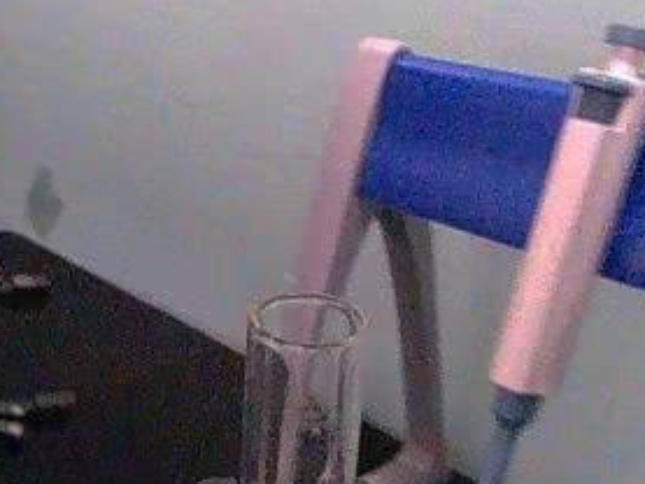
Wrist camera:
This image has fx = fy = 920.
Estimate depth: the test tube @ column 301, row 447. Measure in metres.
~0.129m
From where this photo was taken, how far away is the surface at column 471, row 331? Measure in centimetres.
~55.6cm
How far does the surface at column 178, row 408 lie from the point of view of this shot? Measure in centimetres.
~62.8cm
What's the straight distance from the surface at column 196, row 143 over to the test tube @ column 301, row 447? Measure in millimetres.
~586mm
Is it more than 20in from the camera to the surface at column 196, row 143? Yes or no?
Yes
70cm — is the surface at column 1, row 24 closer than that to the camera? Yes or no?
No
